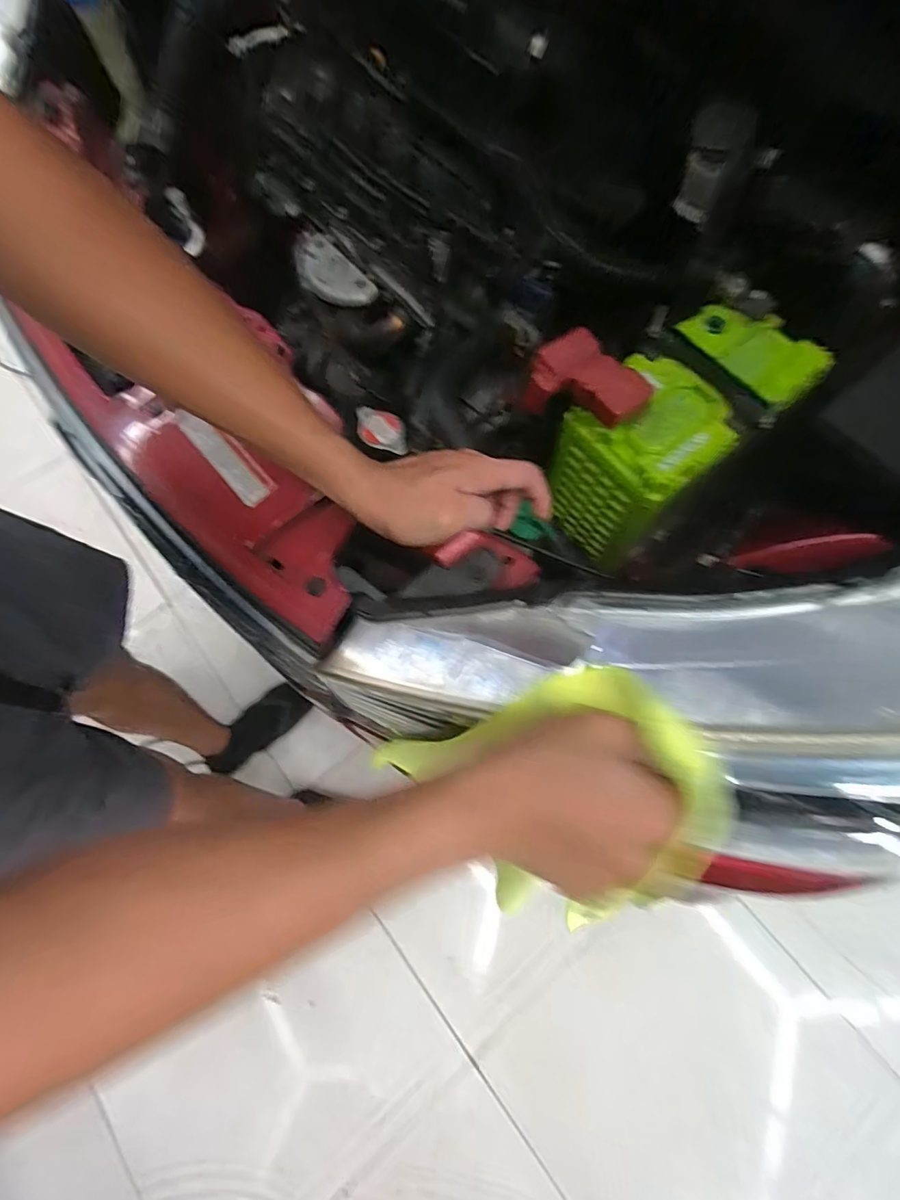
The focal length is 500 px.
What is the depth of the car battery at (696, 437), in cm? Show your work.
Edge pixels: (555, 521), (778, 319)
Physical size ≈ 32.6 cm
Apparent size = √((778 - 555)² + (521 - 319)²) = 301 px
Depth = focal length · physical size / apparent size = 500 · 32.6 / 301 = 54.2 cm
